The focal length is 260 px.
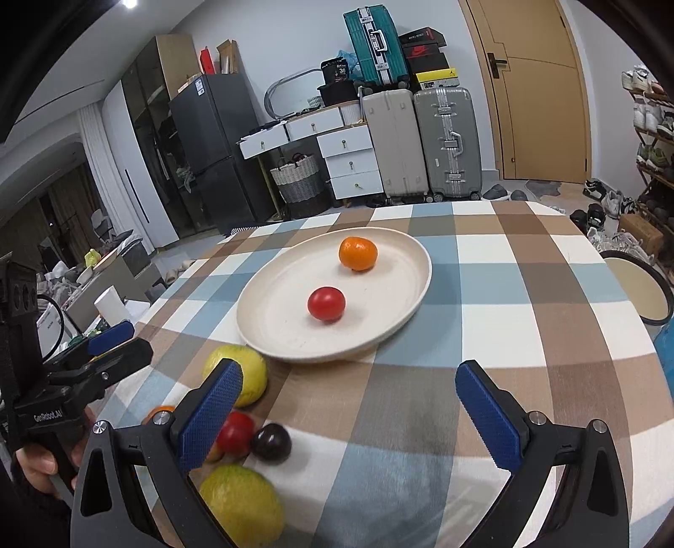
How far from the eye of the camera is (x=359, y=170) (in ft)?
6.105

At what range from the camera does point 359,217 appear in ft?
1.520

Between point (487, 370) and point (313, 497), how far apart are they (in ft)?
0.492

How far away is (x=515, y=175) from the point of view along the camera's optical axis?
82.07 inches

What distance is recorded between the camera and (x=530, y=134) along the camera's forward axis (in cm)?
177.8

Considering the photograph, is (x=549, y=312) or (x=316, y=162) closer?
(x=549, y=312)

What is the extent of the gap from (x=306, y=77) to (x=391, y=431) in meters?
2.806

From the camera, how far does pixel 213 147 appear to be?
1991mm

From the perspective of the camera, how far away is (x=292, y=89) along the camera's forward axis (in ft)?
6.485

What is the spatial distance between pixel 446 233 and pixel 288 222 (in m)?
0.353

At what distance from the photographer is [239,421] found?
0.505 feet

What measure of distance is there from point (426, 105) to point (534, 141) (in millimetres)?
1505

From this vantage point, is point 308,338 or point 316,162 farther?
point 316,162

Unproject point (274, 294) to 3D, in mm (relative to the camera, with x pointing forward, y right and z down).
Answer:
(308, -93, 4)

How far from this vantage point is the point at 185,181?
2.498 m

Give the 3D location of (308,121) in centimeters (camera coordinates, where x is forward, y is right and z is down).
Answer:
(171.7, -32.3, -135.2)

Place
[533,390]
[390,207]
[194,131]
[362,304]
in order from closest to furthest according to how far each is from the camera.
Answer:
[533,390], [362,304], [390,207], [194,131]

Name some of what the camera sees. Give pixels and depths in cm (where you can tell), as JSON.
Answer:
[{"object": "dark plum", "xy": [272, 443], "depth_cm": 14.2}, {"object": "red tomato", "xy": [325, 304], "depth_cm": 23.5}, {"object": "yellow-green fruit", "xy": [249, 371], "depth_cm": 17.6}, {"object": "cream plate", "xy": [392, 321]}, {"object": "round stool", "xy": [636, 291]}]
